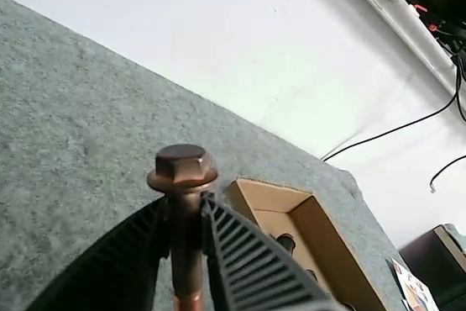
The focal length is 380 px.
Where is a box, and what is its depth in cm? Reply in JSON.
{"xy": [280, 209], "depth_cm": 45.0}
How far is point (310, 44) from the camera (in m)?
0.54
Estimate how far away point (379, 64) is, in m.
0.60
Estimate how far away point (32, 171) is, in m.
0.26
